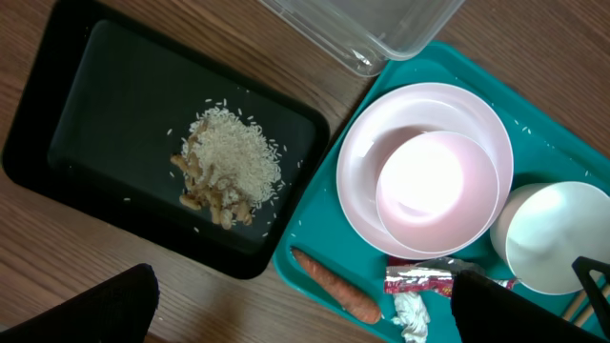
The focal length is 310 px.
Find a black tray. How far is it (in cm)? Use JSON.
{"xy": [121, 85], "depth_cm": 31.5}
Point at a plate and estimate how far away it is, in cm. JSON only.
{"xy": [424, 108], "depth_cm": 31.7}
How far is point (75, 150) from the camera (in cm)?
32.5
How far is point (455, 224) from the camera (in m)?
0.324
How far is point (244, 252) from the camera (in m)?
0.350
